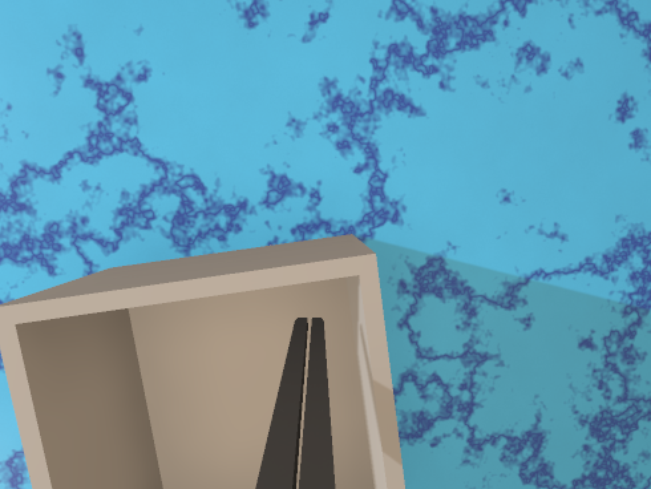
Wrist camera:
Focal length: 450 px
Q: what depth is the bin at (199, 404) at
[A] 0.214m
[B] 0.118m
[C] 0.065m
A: A
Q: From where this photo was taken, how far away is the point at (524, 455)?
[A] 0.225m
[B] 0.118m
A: A
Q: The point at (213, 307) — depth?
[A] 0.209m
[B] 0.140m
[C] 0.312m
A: A
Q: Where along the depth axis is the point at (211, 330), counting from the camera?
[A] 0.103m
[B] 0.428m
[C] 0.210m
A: C
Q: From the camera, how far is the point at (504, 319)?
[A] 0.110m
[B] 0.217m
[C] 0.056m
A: B
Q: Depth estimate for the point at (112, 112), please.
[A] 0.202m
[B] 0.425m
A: A
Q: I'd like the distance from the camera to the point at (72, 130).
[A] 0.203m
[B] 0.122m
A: A
